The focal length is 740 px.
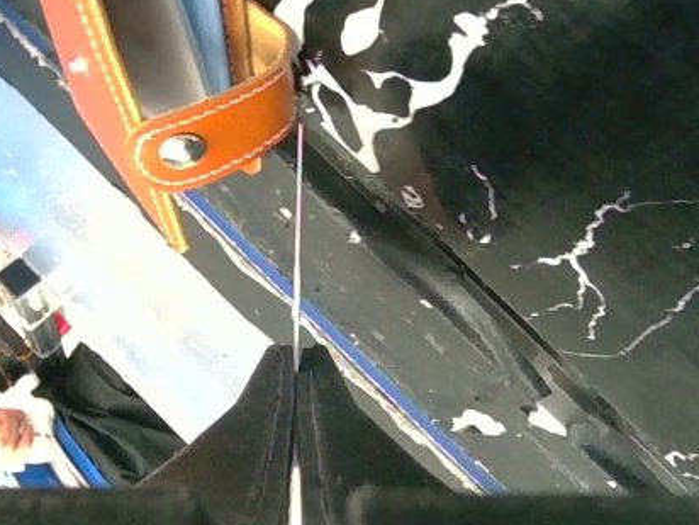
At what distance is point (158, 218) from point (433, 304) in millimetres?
81

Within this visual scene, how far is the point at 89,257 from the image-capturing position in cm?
45.1

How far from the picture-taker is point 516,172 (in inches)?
5.66

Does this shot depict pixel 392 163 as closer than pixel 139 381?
Yes

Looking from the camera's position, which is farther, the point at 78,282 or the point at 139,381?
the point at 139,381

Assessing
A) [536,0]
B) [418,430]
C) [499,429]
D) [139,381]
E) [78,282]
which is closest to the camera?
[536,0]

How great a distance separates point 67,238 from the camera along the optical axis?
0.462 m

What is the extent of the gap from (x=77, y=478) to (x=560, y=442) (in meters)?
0.774

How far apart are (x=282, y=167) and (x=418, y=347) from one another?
0.232ft

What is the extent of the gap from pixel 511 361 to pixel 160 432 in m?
0.759

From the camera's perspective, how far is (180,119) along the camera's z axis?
14.6 centimetres

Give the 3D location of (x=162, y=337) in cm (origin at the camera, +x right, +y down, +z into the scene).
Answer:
(-12.1, 4.8, 46.5)

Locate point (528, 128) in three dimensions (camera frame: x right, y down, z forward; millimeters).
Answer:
(32, -24, 133)

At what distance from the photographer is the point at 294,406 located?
10.7cm

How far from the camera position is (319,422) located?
99mm

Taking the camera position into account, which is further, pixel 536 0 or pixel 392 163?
pixel 392 163

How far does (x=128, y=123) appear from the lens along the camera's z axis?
0.150 m

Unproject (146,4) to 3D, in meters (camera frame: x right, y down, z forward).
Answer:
(-0.039, -0.050, 0.140)

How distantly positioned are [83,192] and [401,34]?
0.259 m

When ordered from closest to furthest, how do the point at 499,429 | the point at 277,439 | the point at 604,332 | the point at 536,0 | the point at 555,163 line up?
the point at 277,439
the point at 536,0
the point at 555,163
the point at 604,332
the point at 499,429

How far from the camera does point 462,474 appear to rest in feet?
0.905

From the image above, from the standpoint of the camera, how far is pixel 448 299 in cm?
20.3

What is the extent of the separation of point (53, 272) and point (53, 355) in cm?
38.0
